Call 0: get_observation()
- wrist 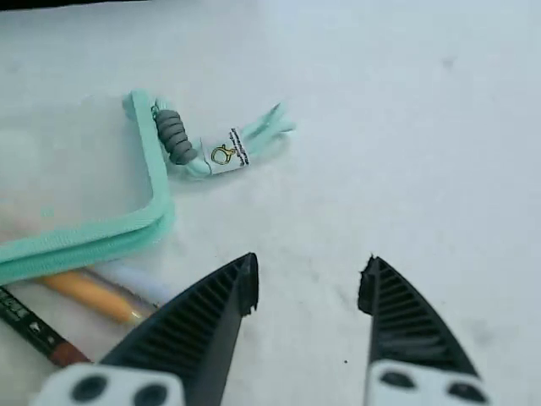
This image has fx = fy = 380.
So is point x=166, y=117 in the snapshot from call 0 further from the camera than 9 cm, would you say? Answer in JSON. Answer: {"answer": true}
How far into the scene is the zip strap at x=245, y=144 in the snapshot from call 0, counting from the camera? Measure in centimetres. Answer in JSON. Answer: {"answer_cm": 24.1}
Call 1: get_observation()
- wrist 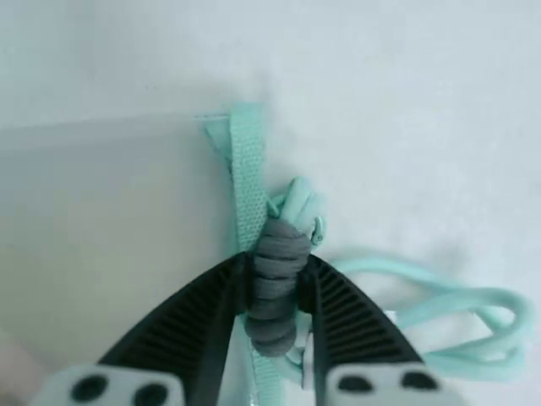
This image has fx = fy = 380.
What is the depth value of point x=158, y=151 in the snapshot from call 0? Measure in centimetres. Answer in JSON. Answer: {"answer_cm": 20.8}
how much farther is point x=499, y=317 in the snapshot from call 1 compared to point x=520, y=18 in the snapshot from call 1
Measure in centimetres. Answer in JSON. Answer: {"answer_cm": 2.2}
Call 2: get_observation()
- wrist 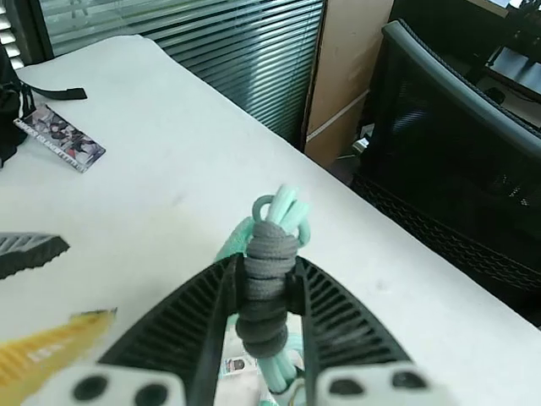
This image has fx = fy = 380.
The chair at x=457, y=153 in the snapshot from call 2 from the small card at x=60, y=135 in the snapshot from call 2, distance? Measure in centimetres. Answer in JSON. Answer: {"answer_cm": 52.6}
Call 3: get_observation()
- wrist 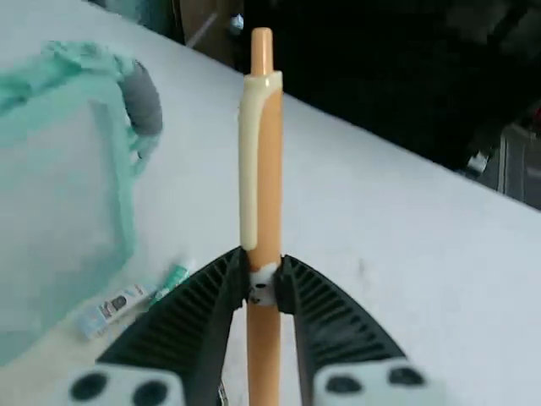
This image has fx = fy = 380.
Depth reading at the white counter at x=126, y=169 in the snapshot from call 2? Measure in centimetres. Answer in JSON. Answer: {"answer_cm": 50.9}
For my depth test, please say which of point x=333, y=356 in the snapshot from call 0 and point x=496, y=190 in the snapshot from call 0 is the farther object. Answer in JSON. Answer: {"answer": "point x=496, y=190 in the snapshot from call 0"}
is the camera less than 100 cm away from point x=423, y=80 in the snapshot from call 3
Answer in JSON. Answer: {"answer": true}
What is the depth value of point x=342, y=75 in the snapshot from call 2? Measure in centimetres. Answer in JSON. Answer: {"answer_cm": 117.8}
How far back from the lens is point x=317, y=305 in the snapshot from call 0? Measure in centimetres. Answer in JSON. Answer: {"answer_cm": 19.4}
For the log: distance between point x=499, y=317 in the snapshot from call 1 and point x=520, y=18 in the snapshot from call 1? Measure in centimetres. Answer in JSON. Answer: {"answer_cm": 11.5}
